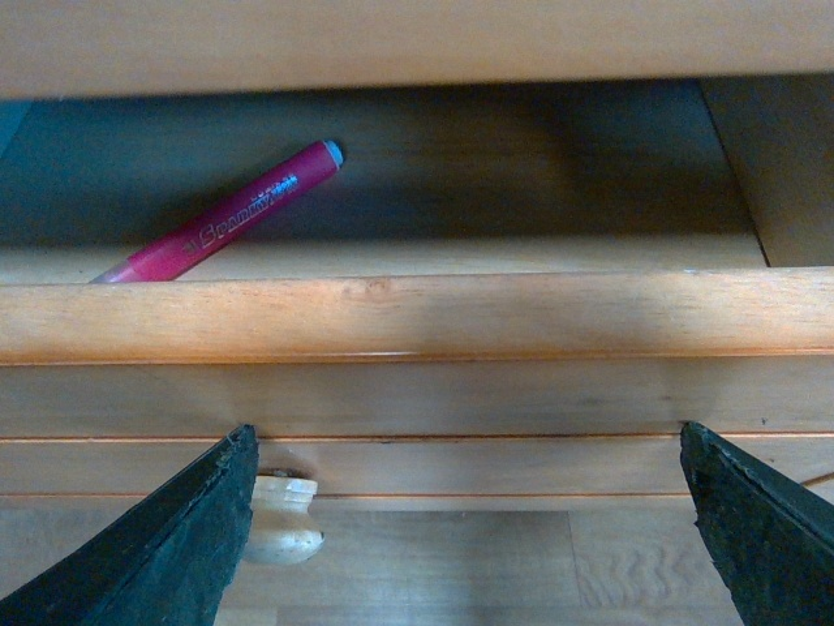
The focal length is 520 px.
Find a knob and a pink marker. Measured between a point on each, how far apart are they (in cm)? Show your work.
Knob: pixel (286, 519), depth: about 10.8 cm
Pink marker: pixel (218, 224), depth: about 21.5 cm
Difference in the image plane: about 9.8 cm
Depth difference = 21.5 - 10.8 = 10.7 cm
Distance = sqrt(difference in the image plane^2 + depth difference^2) = sqrt(9.8^2 + 10.7^2) = 14.5 cm
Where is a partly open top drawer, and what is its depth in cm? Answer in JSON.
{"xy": [392, 321], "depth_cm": 7.5}
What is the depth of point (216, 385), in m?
0.09
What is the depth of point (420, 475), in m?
0.12
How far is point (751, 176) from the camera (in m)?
0.21
